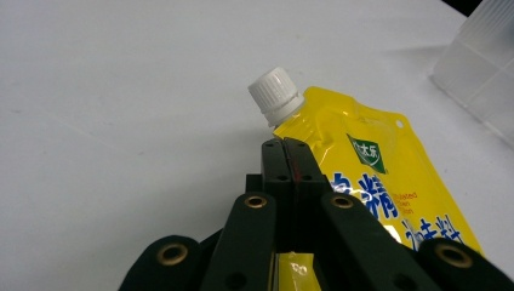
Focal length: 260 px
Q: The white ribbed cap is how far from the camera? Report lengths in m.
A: About 0.108m
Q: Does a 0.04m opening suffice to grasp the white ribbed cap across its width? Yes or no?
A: Yes
